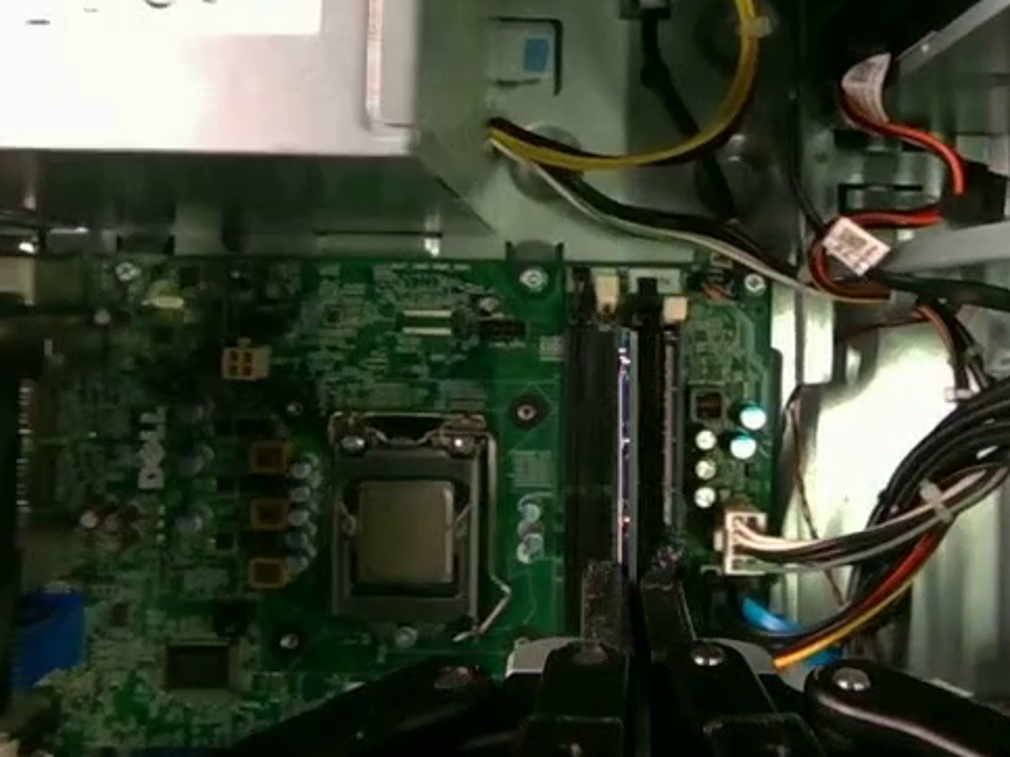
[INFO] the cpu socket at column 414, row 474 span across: 5 cm
